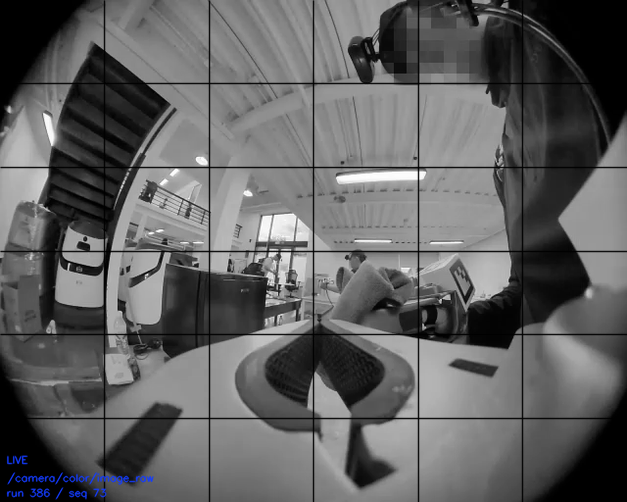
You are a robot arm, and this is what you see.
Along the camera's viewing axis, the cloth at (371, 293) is 118 millimeters out.
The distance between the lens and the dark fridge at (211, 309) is 475 millimeters.
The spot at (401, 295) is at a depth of 124 millimeters.
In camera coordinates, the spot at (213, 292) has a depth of 489 millimeters.
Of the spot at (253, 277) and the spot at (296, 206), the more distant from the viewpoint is the spot at (296, 206).
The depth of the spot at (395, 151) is 1642 millimeters.
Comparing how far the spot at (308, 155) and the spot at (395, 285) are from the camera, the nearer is the spot at (395, 285).
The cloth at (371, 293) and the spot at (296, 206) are 3190 millimeters apart.
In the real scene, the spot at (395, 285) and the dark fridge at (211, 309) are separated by 624 millimeters, point to point.
